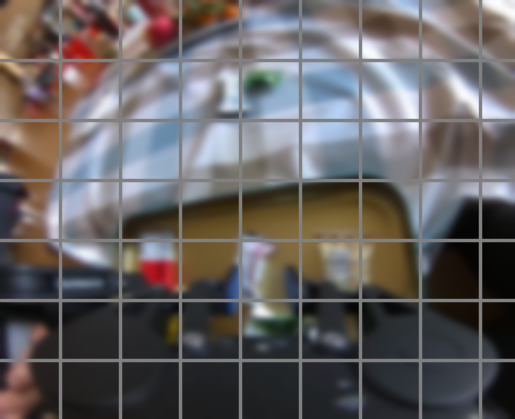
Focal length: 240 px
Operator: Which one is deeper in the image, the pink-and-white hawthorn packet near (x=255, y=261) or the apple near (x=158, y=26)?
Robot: It's the apple.
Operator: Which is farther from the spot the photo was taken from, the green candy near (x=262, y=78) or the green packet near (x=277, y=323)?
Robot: That would be the green candy.
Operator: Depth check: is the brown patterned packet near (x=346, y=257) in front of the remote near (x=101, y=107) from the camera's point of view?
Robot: yes
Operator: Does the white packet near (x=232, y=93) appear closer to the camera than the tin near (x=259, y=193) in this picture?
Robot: no
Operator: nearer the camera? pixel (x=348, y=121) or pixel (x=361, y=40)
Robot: Pixel (x=348, y=121), it seems.
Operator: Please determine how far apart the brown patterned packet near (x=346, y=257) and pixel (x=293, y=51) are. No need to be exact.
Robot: About 0.31 meters, straight-line.
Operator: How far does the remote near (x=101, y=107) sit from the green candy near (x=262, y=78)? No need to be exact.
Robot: Estimated: 0.40 meters.
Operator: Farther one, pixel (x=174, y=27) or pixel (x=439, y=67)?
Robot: Pixel (x=174, y=27), by depth.
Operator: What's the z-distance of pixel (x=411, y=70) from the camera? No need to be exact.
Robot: Pixel (x=411, y=70) sits about 0.24 meters away.
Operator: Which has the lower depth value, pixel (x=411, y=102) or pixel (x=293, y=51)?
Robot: It's pixel (x=411, y=102).
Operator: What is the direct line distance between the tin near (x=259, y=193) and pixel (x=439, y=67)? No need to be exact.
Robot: Close to 0.31 meters.
